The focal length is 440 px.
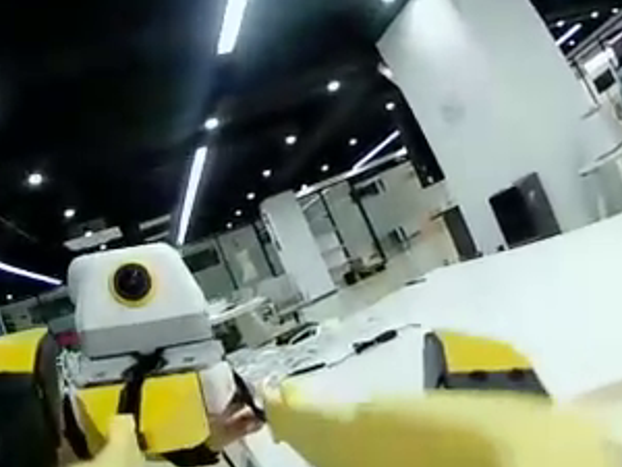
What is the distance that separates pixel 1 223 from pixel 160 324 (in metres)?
4.669

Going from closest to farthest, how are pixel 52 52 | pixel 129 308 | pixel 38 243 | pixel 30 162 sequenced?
pixel 129 308
pixel 52 52
pixel 30 162
pixel 38 243

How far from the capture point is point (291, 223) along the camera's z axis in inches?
202.87

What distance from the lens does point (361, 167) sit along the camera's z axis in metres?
5.075

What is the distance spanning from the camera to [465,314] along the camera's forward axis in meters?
1.154

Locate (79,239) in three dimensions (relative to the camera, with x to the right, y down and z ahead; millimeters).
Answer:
(-2662, 160, 4599)

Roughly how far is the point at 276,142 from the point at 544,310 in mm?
4084

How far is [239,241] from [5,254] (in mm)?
2823

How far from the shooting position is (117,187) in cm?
420.1

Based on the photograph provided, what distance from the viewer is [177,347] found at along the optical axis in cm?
22.9

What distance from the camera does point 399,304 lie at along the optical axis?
1701mm

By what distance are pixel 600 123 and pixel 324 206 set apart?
3.411 m

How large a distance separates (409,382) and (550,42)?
337.5 centimetres

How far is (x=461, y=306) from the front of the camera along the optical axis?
4.103 ft

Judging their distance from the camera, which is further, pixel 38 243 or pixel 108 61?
pixel 38 243

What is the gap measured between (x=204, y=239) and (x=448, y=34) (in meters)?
3.579

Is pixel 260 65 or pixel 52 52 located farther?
pixel 260 65

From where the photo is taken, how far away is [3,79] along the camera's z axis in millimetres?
2159

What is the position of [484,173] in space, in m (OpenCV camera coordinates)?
(1.356, -0.410, 3.195)

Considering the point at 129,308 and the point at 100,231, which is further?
the point at 100,231

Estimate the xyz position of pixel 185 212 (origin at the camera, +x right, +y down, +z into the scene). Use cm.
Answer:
(-139.5, -21.4, 474.6)

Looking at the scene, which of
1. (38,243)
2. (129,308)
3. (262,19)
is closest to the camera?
(129,308)

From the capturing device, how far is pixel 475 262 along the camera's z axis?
174.5 centimetres
